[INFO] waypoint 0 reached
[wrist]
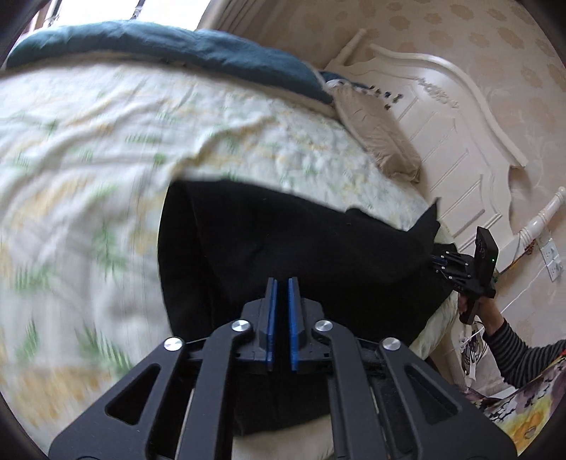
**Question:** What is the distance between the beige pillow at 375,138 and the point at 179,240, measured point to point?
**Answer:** around 78.0 cm

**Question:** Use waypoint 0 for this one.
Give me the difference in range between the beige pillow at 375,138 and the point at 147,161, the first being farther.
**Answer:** around 49.6 cm

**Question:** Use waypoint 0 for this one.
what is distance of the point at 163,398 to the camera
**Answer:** around 4.0 cm

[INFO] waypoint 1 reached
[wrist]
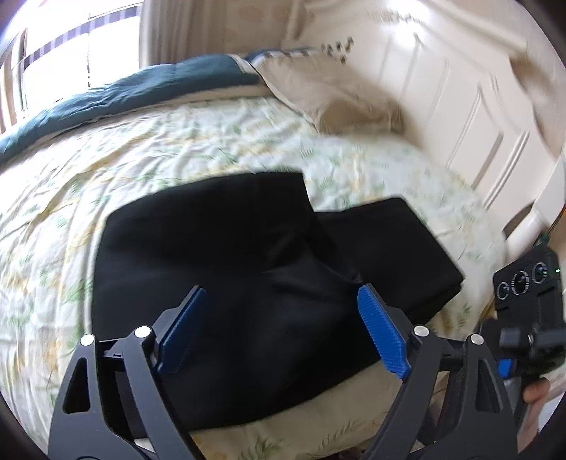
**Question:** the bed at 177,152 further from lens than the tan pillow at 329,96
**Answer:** no

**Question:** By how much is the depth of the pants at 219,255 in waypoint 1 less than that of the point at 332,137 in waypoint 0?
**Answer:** 49.0 cm

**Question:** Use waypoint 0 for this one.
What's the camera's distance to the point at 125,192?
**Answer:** around 17.2 cm

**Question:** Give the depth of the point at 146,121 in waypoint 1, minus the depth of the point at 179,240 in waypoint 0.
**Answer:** 30.9 cm

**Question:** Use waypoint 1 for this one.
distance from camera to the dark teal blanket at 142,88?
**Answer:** around 50.3 cm

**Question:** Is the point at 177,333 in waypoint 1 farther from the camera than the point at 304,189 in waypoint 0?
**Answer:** no

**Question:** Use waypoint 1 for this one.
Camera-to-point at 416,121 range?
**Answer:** around 57.7 cm

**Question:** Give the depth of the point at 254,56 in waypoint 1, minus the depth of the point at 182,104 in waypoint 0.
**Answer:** 35.9 cm

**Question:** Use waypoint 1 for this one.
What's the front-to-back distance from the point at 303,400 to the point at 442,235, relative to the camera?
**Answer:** around 16.3 cm

